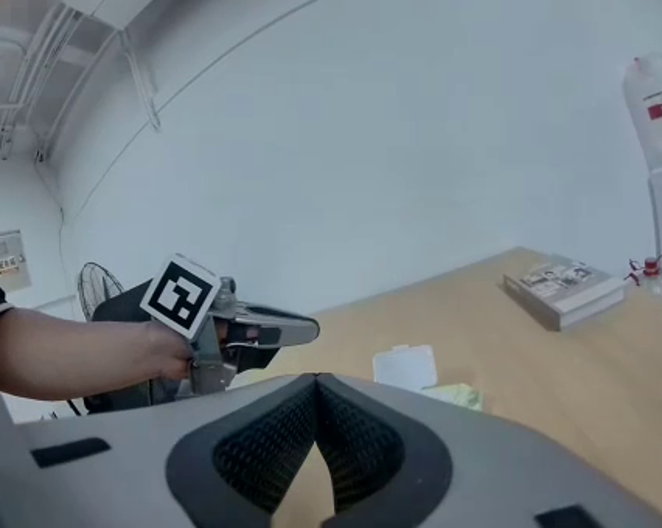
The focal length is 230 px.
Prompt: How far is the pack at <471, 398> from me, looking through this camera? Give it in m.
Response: 0.266 m

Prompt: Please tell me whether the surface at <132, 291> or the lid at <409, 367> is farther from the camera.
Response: the surface at <132, 291>

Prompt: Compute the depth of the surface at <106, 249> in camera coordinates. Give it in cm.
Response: 142.1 cm

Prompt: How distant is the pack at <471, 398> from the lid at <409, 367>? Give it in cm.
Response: 9.6 cm

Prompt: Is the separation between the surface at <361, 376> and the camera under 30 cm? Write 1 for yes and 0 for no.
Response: 0

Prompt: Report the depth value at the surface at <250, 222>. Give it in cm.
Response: 106.8 cm

